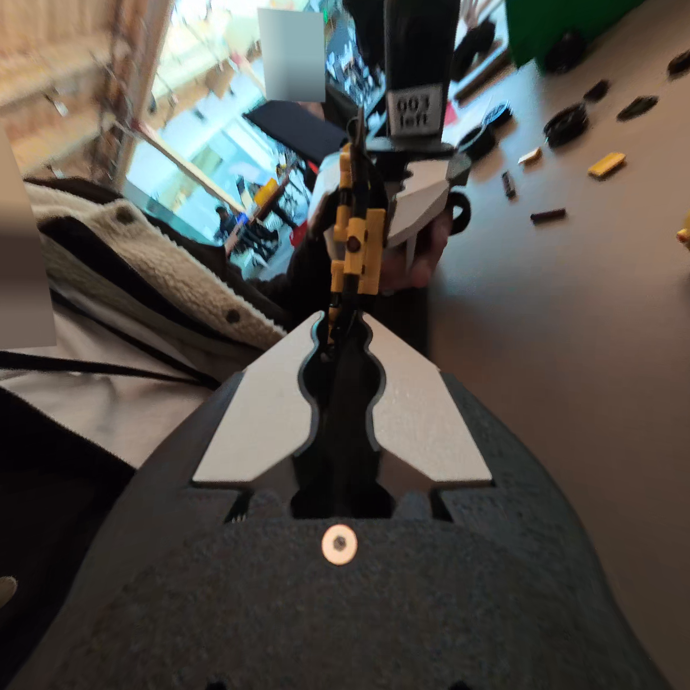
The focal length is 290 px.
is the table at 560,336 nearer to camera compared to the surface at 618,115 Yes
What's the camera depth reading for the small yellow-and-black lego assembly at 357,239? Approximately 12.1 cm
Which object lies further away from the lens, the surface at 227,669 or the dark pin at 547,216? The dark pin at 547,216
Is the surface at 493,86 less than 90 cm out from the lens? Yes
Where along the depth axis is the surface at 338,29, counting from the camera? Approximately 441.5 cm
Depth estimate for the surface at 551,91, please. Approximately 31.9 cm
Between the table at 560,336 and the small yellow-and-black lego assembly at 357,239, what's the distance? Approximately 14.3 cm
Depth estimate for the surface at 277,234, please. Approximately 433.5 cm
